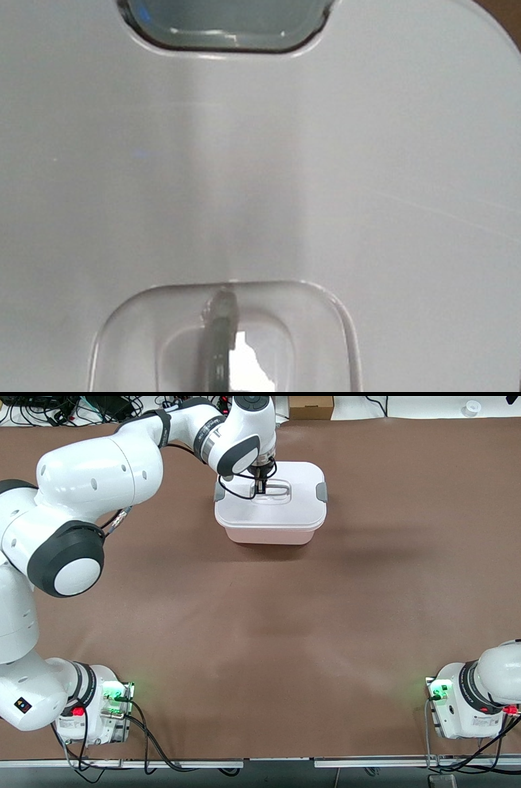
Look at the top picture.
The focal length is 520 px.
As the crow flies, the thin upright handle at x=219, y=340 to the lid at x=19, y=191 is 7.7 cm.
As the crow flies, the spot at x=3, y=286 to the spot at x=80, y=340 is 3.0 cm.
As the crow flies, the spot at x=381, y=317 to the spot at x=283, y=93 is 8.5 cm.
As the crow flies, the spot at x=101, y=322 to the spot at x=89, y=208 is 3.8 cm.
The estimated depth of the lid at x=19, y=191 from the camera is 15.9 cm.
